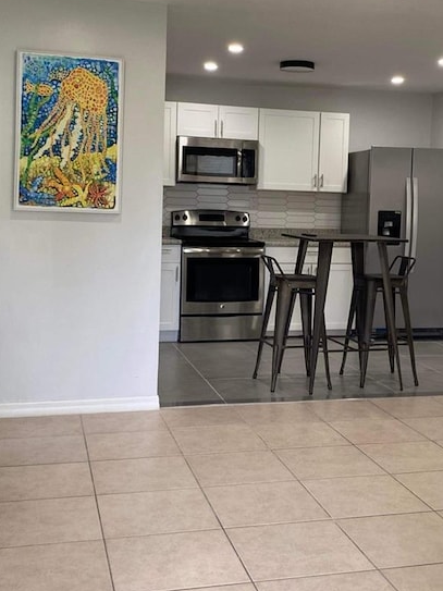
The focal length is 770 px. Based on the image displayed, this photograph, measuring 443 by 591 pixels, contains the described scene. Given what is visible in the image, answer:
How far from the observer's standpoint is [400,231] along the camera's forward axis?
7024mm

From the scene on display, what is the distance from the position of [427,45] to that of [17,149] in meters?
2.92

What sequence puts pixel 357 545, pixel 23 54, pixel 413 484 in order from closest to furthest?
1. pixel 357 545
2. pixel 413 484
3. pixel 23 54

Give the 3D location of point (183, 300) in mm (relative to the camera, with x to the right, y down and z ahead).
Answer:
(-334, 44, 6853)

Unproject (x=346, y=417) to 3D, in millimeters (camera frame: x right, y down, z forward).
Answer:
(753, 730, 4641)

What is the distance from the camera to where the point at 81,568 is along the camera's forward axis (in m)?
2.78

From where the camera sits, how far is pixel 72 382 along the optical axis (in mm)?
4644

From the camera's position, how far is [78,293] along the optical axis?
458 centimetres

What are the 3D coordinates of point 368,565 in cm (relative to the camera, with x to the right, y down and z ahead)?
(53, 96, 280)

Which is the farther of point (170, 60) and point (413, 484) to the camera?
point (170, 60)

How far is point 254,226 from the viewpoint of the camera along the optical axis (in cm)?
767

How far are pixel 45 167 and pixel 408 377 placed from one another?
9.97 ft

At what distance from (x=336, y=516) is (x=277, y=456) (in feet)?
2.47

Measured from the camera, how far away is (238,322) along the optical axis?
23.0 ft

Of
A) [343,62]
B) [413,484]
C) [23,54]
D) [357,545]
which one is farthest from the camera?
[343,62]

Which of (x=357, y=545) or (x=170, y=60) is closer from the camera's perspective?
(x=357, y=545)

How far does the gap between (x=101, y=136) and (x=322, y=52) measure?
7.16ft

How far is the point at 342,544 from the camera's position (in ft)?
9.72

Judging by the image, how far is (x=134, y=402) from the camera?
4.74m

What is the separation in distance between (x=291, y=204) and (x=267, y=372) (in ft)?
8.15

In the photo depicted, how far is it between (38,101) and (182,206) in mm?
3193

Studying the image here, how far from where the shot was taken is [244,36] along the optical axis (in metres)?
5.27
